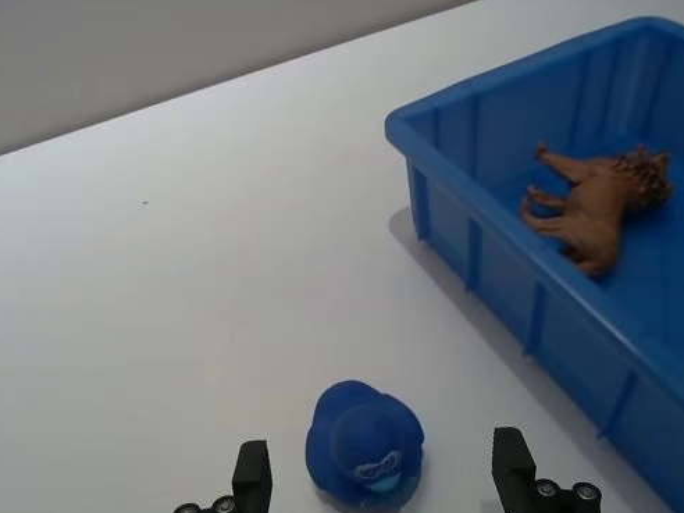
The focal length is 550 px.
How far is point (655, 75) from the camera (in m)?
0.315
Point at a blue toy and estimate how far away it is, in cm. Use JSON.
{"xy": [366, 437], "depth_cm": 18.8}
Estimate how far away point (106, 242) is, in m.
0.352
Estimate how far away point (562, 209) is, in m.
0.297
